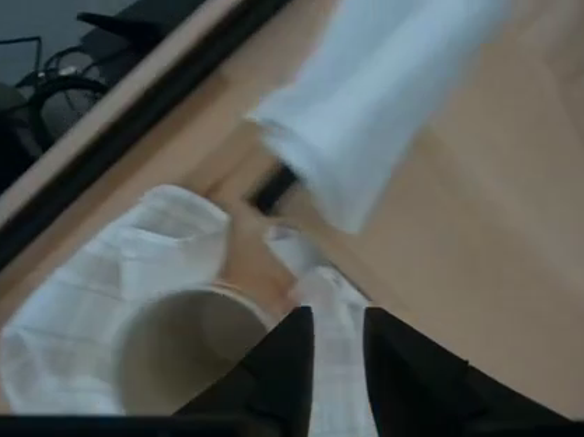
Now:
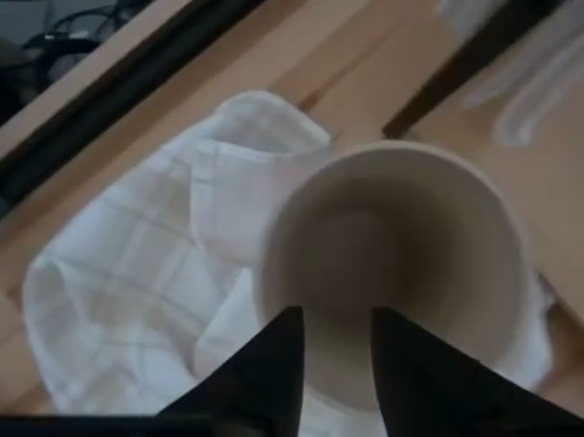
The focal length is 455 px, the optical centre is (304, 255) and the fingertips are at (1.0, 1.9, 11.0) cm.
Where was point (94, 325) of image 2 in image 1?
[52, 377]
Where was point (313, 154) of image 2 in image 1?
[216, 233]
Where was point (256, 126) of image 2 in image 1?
[170, 214]
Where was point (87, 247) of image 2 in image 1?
[43, 317]
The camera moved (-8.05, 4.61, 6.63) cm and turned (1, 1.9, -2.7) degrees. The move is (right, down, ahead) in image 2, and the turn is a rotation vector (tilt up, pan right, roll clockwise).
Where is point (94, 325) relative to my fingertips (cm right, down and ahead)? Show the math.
In image 1: (52, 377)
Lens distortion: small
Without the rotation = (52, 377) rotated by (-1, -1.9, 2.7) degrees = (25, 375)
Shift in x = 25 - 94 = -69 px
Pixels from centre = 25 - 304 = -279 px
Depth = (focal length * move right - pixels from centre * move ahead) / shift = (455 * (-8.05) - (-279) * 6.63) / (-69) = (-3662.75 - (-1849.77)) / (-69) = -1812.98 / (-69) = 26.3 cm
Right of the camera = (x - centre x) * depth / focal length = (94 - 304) * 26.3 / 455 = -12.1 cm
Down from the camera = (y - centre y) * depth / focal length = (325 - 255) * 26.3 / 455 = 4.0 cm
Offset = (right, down, depth) - fingertips = (-12.1, 4.0, 26.3) - (1.0, 1.9, 11.0) = (-13.1, 2.1, 15.3) cm
Between the fingers? no
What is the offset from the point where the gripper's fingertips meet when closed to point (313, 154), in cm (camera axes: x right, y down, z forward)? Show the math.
In image 1: (216, 233)
Lens distortion: small
Without the rotation = (216, 233) rotated by (-1, -1.9, 2.7) degrees = (201, 236)
Shift in x = 201 - 313 = -112 px
Pixels from centre = 201 - 304 = -103 px
Depth = (focal length * move right - pixels from centre * move ahead) / shift = (455 * (-8.05) - (-103) * 6.63) / (-112) = (-3662.75 - (-682.89)) / (-112) = -2979.86 / (-112) = 26.6 cm
Right of the camera = (x - centre x) * depth / focal length = (313 - 304) * 26.6 / 455 = 0.5 cm
Down from the camera = (y - centre y) * depth / focal length = (154 - 255) * 26.6 / 455 = -5.9 cm
Offset = (right, down, depth) - fingertips = (0.5, -5.9, 26.6) - (1.0, 1.9, 11.0) = (-0.5, -7.8, 15.6) cm
Between the fingers? no
